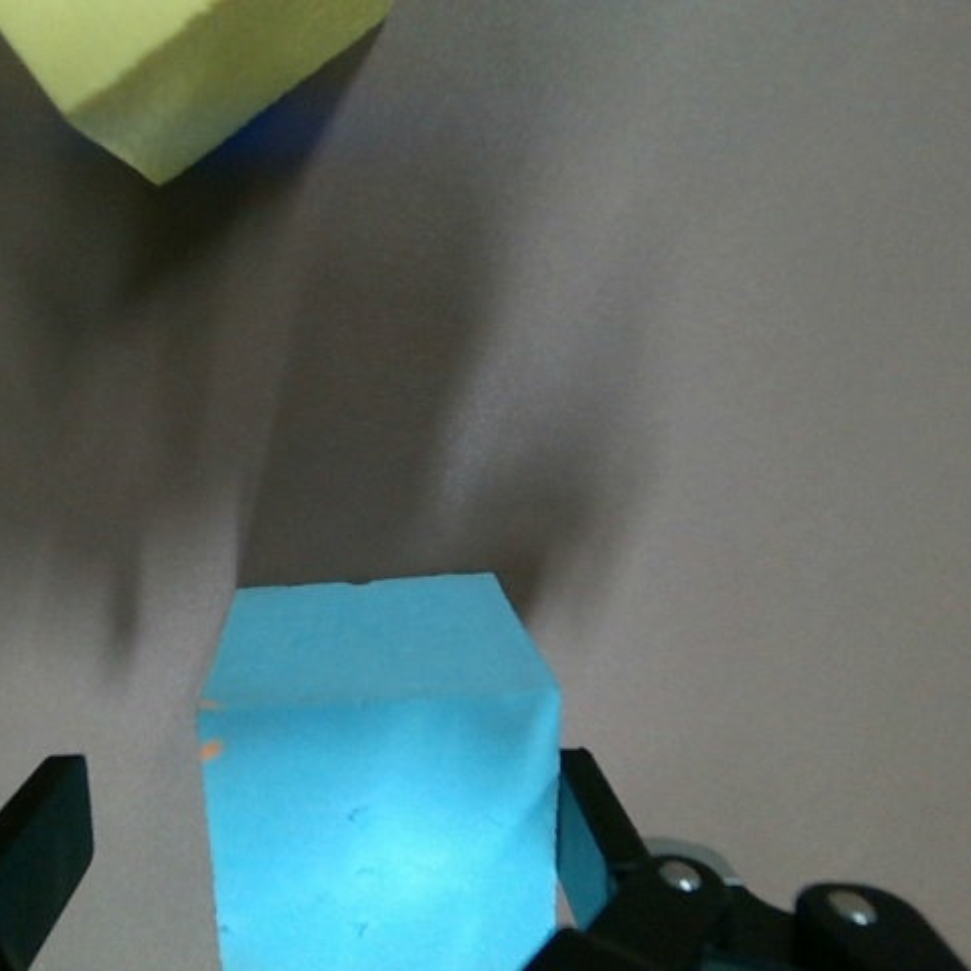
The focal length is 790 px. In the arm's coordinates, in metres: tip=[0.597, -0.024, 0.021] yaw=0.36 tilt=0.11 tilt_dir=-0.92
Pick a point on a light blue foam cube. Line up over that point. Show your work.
Light blue foam cube: at (381, 779)
Spot straight below the gripper: (321, 773)
Error right in the image ≈ 0.011 m
Error up in the image ≈ 0.019 m
Image right, in the arm's axes = (cos(yaw), sin(yaw)) = (cos(0.36), sin(0.36)) = (0.936, 0.352)
Image up, in the arm's axes = (-sin(yaw), cos(yaw)) = (-0.352, 0.936)
Move = error right · image right + error up · image up = 0.011 · (0.936, 0.352) + 0.019 · (-0.352, 0.936) = (0.004, 0.022) m
New position = tip + move = (0.597, -0.024) + (0.004, 0.022) = (0.601, -0.002) m
Length of the move = √(0.004² + 0.022²) = 0.022 m
Lined up before moving (within 0.02 m)? 0.022 ≥ 0.02, so no
